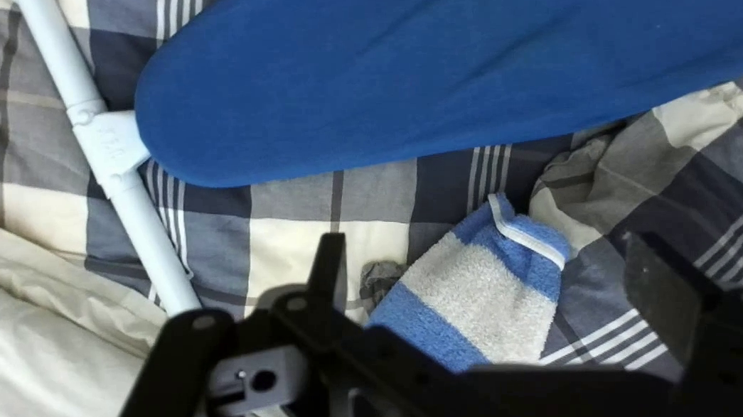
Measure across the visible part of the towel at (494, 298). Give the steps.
Real size ≈ 12.3 cm
Edge pixels: (425, 253), (547, 334)
Apparent size = √((547 − 425)² + (334 − 253)²) = 146 px
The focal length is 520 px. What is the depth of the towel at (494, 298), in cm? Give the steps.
Distance = focal length × real size ÷ apparent size = 520 × 12.3 ÷ 146 = 43.8 cm
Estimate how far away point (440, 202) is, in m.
0.487
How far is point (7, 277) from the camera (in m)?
0.441
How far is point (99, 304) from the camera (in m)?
0.451
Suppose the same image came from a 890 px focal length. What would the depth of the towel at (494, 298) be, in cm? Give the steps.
Distance = focal length × real size ÷ apparent size = 890 × 12.3 ÷ 146 = 75.0 cm
